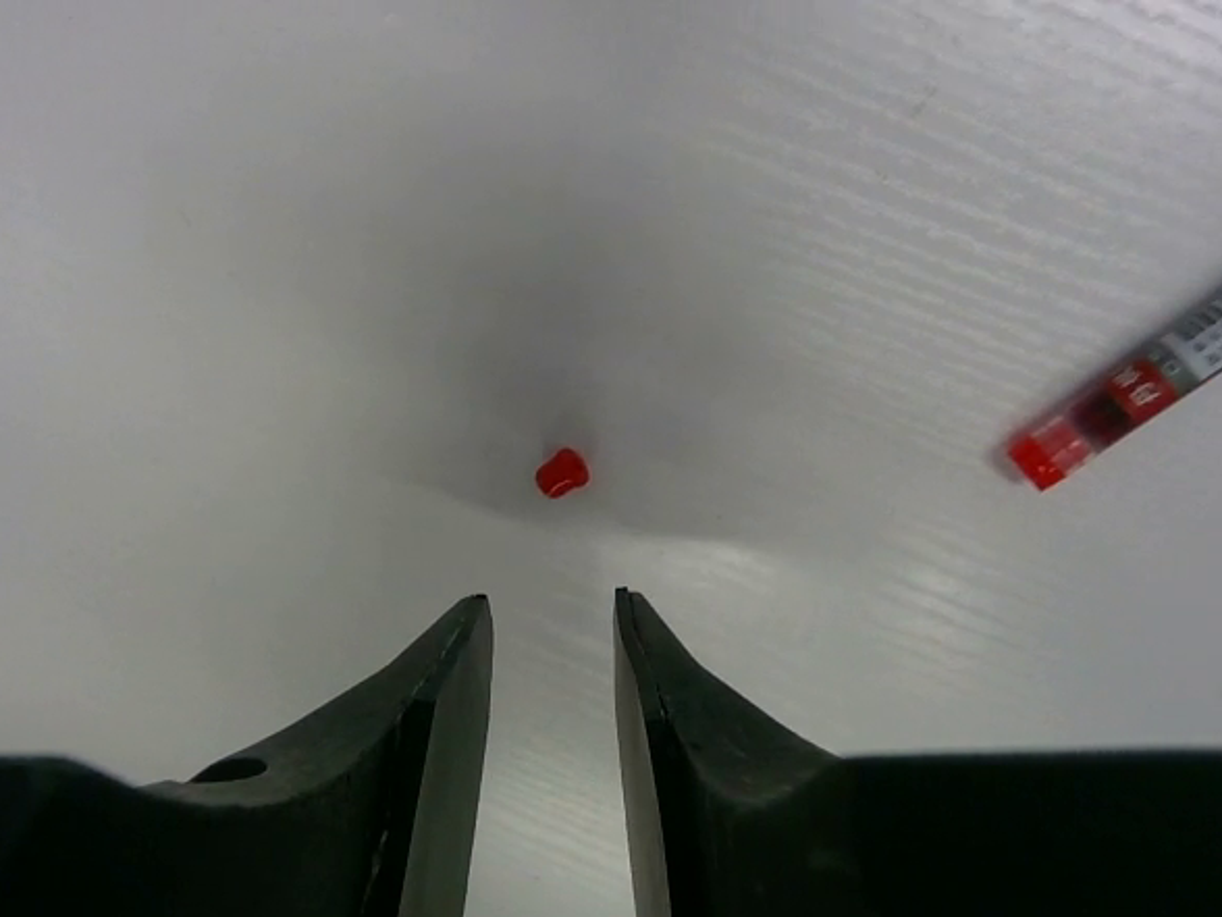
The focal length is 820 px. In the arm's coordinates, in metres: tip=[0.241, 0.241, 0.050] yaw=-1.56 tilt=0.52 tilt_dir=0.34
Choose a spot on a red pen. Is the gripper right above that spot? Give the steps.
Red pen: at (1202, 344)
Spot straight below the gripper: (577, 551)
Error right in the image ≈ 0.104 m
Error up in the image ≈ 0.048 m
Image right, in the arm's axes = (cos(yaw), sin(yaw)) = (cos(-1.56), sin(-1.56)) = (0.011, -1.000)
Image up, in the arm's axes = (-sin(yaw), cos(yaw)) = (1.000, 0.011)
Move = error right · image right + error up · image up = 0.104 · (0.011, -1.000) + 0.048 · (1.000, 0.011) = (0.049, -0.103) m
New position = tip + move = (0.241, 0.241) + (0.049, -0.103) = (0.290, 0.138) m
Distance to move = √(0.049² + (-0.103)²) = 0.114 m
Lined up (within 0.02 m)? 0.114 ≥ 0.02, so no
